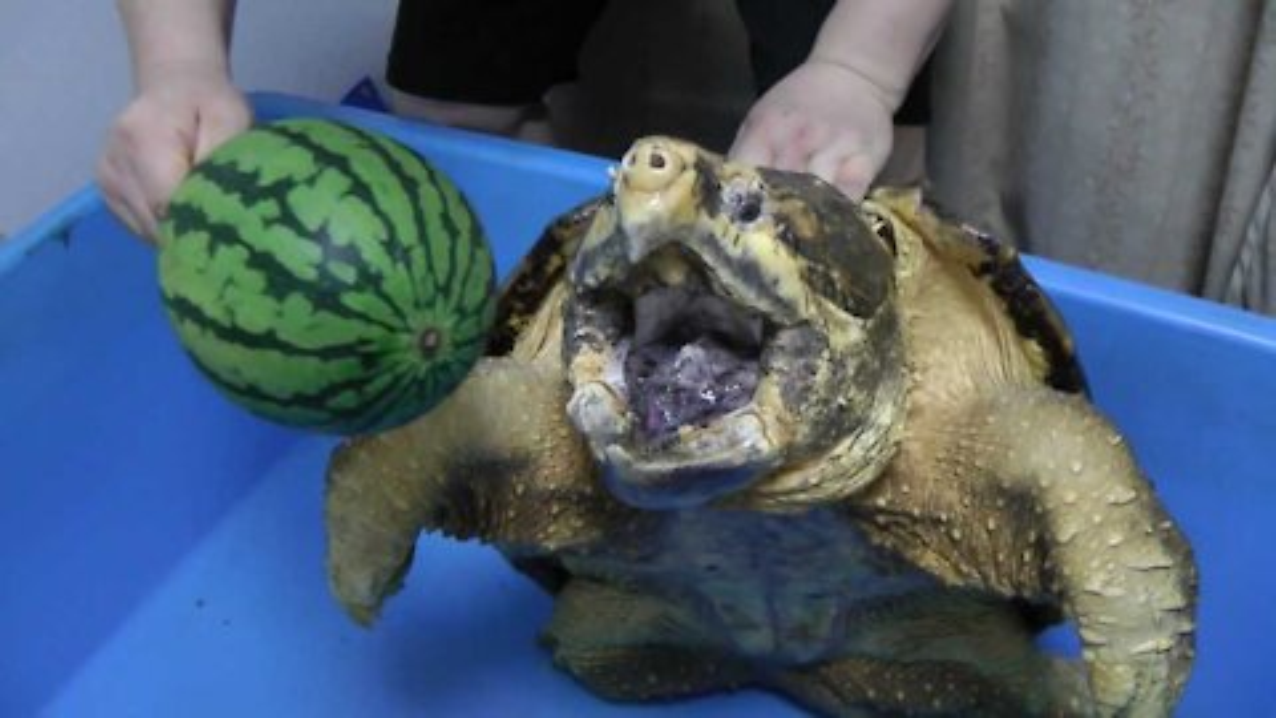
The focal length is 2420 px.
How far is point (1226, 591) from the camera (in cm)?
197.6
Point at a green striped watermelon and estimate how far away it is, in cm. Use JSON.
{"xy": [325, 277], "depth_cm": 138.5}
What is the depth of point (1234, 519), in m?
1.964
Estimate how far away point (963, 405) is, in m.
1.632
